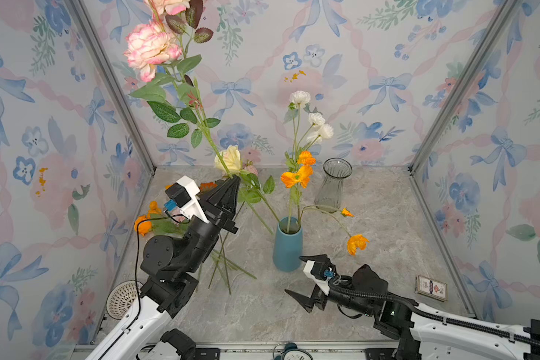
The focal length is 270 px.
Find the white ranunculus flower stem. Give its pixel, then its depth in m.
(316, 129), 0.769 m
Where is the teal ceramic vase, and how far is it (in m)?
(288, 249), 0.901 m
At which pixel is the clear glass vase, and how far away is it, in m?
(328, 197), 1.114 m
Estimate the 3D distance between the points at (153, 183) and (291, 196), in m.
0.738
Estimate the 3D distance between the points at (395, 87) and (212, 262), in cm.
89.2
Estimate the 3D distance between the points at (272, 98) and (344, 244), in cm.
59.7
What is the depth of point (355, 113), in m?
1.066
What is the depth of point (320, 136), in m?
0.773
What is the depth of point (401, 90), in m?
0.992
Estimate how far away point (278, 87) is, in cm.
98.3
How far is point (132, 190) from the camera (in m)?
1.127
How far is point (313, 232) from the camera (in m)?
1.029
